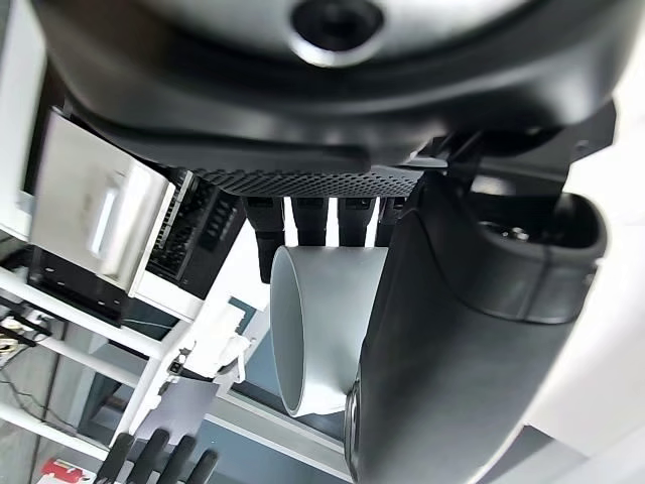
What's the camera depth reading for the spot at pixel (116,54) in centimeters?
4
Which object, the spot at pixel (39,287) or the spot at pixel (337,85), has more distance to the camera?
spot at pixel (39,287)
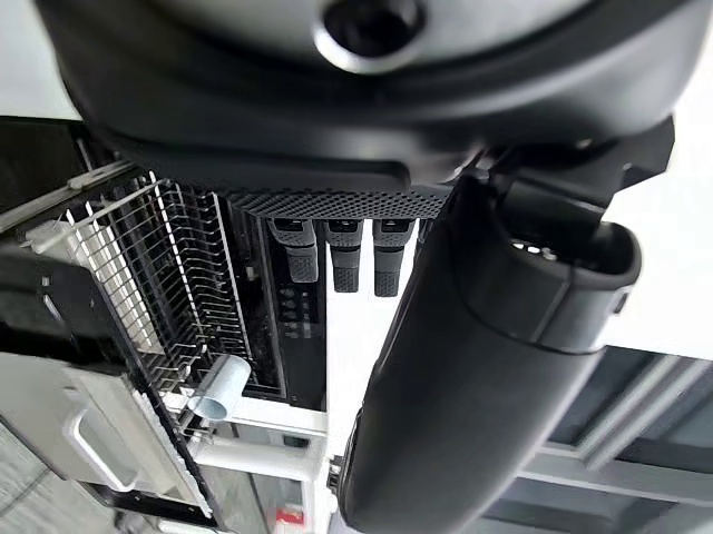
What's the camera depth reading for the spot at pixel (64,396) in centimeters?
37
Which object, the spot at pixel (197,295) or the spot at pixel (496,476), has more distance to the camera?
spot at pixel (197,295)
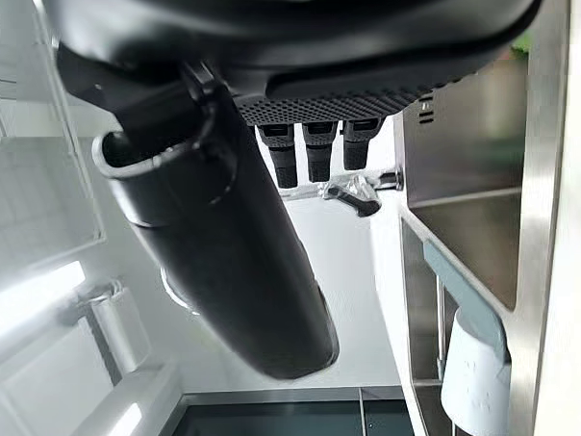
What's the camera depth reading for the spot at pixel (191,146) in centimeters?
5
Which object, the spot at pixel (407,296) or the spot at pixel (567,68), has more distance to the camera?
spot at pixel (407,296)
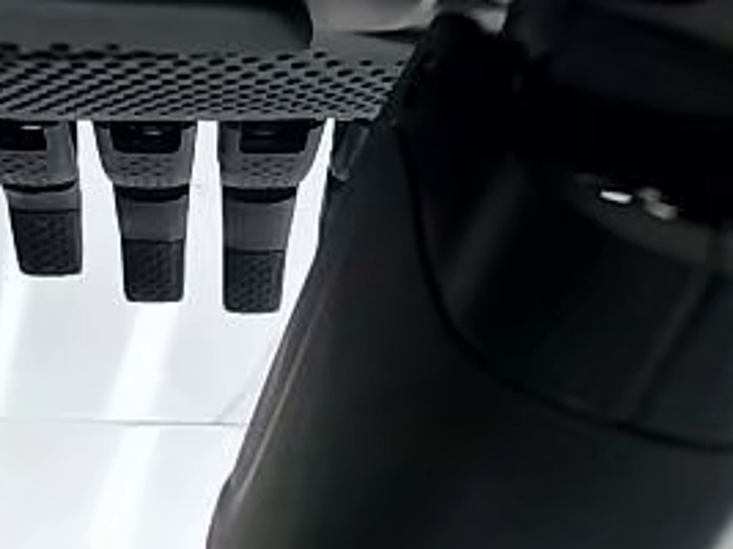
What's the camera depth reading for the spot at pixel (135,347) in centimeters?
73
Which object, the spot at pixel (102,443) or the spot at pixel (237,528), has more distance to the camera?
spot at pixel (102,443)
